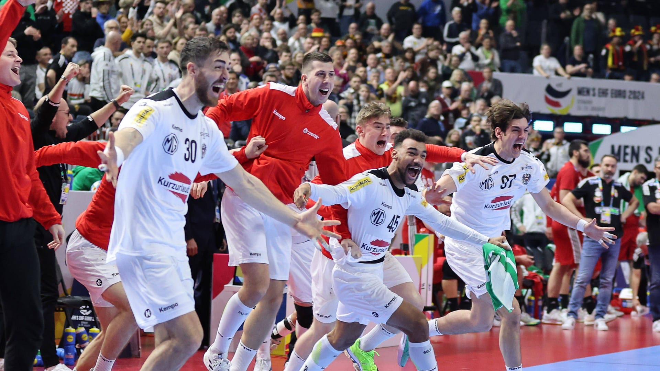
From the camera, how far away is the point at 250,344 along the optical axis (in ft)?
42.2

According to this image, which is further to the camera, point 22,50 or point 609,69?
point 609,69

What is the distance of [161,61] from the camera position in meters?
25.5

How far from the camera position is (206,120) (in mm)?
9602

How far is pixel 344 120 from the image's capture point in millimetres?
26516

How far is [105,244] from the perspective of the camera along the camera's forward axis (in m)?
12.3

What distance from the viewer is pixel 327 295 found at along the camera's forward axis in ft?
44.5

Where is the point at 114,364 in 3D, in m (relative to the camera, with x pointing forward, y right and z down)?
(15.97, -2.20, 1.83)

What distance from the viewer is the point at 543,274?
2728cm

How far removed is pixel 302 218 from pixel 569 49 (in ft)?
117

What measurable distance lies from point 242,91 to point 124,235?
439 cm

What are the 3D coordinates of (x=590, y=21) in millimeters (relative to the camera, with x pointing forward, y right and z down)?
(43875, 7300, -4617)

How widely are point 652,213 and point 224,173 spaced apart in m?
14.4

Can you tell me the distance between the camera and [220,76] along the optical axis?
9258 millimetres

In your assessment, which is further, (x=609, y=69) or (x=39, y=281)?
(x=609, y=69)

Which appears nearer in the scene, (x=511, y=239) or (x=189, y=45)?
(x=189, y=45)

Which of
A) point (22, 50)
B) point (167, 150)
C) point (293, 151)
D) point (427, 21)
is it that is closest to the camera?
point (167, 150)

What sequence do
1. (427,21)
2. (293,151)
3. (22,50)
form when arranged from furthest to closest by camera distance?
(427,21) > (22,50) > (293,151)

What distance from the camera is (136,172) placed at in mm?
8727

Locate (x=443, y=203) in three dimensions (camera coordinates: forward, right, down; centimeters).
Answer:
(1512, 110, 18)

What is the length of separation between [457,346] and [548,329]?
3975mm

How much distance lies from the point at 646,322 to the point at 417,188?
13.3 meters

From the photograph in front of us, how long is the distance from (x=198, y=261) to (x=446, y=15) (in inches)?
1024
